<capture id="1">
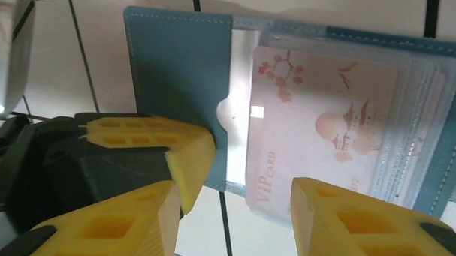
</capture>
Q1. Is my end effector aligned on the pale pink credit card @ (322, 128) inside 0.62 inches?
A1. no

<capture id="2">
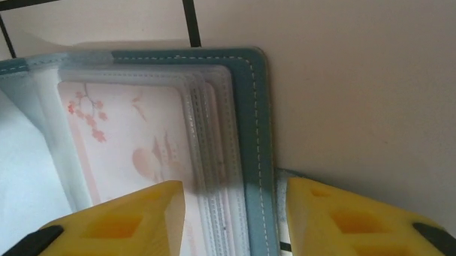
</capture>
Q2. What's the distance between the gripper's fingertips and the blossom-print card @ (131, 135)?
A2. 1.6 inches

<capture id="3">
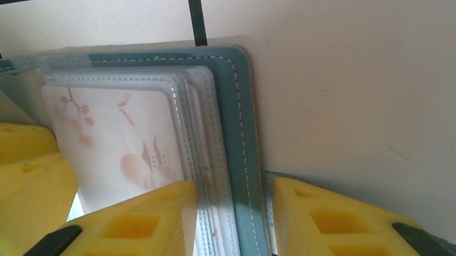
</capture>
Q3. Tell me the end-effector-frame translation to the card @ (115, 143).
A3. 1.6 inches left; 0.4 inches up; 0.5 inches forward

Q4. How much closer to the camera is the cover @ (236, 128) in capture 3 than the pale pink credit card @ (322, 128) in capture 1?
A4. 1.5 inches

